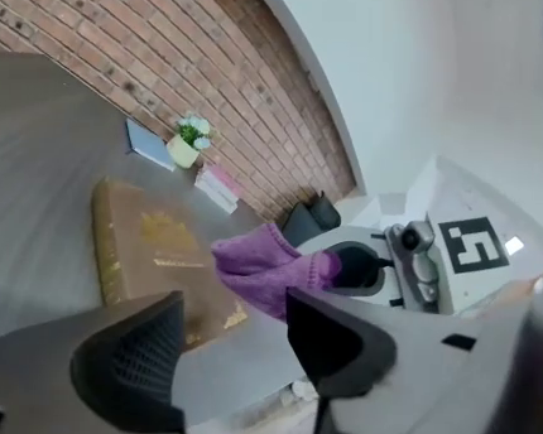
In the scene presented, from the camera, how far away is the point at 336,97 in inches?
30.35

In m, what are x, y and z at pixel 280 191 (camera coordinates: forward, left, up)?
(1.151, -0.059, 0.156)

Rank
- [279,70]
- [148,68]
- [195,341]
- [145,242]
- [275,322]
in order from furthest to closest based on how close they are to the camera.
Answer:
[279,70]
[148,68]
[275,322]
[145,242]
[195,341]

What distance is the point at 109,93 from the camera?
1.386ft

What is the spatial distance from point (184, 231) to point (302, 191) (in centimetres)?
106.4

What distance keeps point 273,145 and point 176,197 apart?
0.647m

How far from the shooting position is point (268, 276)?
0.415 ft

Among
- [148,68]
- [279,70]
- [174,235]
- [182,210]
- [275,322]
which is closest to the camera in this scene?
[174,235]

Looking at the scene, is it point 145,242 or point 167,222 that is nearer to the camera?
point 145,242

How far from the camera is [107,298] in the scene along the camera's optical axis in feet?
0.401

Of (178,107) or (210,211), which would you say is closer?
(210,211)

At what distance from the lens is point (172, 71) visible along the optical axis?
496mm

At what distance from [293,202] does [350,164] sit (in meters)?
0.520

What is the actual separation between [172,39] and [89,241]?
0.703m

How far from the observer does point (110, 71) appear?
1.250ft

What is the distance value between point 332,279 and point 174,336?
127mm

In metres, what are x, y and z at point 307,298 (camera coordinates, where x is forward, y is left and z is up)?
(0.085, -0.017, -0.037)

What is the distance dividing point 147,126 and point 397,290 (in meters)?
0.808

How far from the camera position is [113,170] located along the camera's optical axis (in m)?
0.263

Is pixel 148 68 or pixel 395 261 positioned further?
pixel 148 68

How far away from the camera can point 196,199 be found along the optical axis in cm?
50.6

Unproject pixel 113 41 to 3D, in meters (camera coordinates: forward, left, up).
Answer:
(0.324, 0.483, 0.568)

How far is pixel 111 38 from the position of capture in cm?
31.7
